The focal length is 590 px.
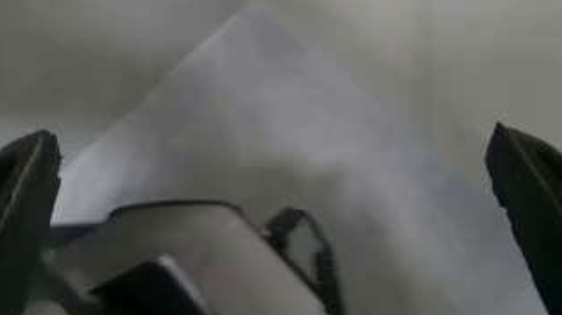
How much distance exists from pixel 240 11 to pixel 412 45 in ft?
1.553

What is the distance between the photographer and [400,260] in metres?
0.754

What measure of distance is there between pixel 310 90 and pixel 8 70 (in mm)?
442

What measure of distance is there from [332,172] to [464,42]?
370mm

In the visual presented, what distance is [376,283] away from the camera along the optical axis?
75.6 centimetres

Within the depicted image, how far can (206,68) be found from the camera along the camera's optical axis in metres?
0.968

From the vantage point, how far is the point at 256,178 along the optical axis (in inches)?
34.29

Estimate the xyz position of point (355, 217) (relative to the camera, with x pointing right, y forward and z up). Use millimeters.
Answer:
(98, 794, -81)

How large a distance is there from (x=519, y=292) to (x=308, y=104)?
0.378 metres

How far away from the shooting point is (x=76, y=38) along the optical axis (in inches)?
33.06

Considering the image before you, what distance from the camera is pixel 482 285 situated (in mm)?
712

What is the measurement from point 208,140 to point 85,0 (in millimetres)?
281

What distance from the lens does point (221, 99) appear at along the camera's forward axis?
94.1 cm

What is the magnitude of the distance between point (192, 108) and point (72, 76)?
19.7 centimetres

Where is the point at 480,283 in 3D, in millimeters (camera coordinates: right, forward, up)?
(235, 712, -150)

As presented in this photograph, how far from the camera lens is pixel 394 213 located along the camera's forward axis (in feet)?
2.545

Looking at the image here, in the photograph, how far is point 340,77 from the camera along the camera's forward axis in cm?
86.4

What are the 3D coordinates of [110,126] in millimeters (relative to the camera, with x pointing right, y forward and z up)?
(-302, 1008, 55)
